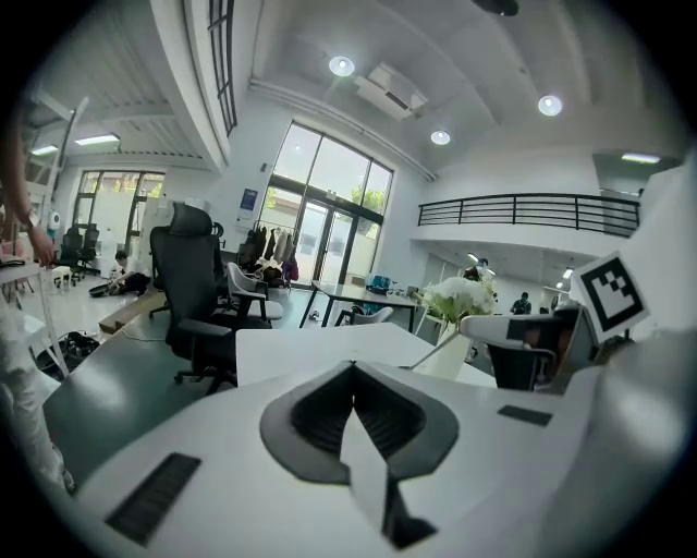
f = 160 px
(1) Please tell me the depth of the surface at 418,204 as seen from the camera. Tell me briefly.
Solution: 15.8 ft, roughly.
(2) Is it the surface at 272,367 or the surface at 396,234 that's closer to the camera? Tell me briefly.
Solution: Pretty sure it's the surface at 272,367.
(3) In this picture, how far from the camera is the surface at 469,217? Tell me briefly.
Solution: The depth is 11.4 ft.
(4) What's the range from the camera to the surface at 305,305? Tell me briefly.
Solution: The camera is 10.5 ft from the surface at 305,305.
(5) How much distance separates the camera from the surface at 245,216? Tell me briefly.
Solution: 10.0 ft or so.
(6) What's the distance to the surface at 274,314 from the camera position? Tell me briefly.
Solution: Looks like 4.4 ft.
